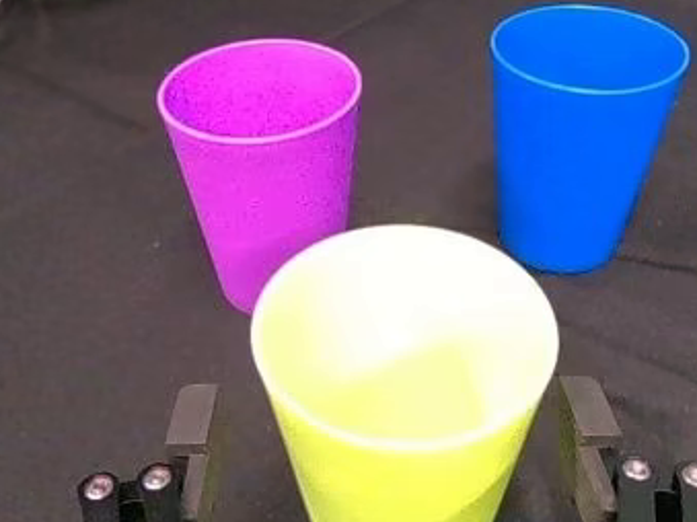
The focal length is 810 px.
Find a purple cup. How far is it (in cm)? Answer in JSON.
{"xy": [258, 114], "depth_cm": 28.9}
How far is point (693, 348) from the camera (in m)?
0.269
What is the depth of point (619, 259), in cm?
30.4
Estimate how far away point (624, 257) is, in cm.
30.5
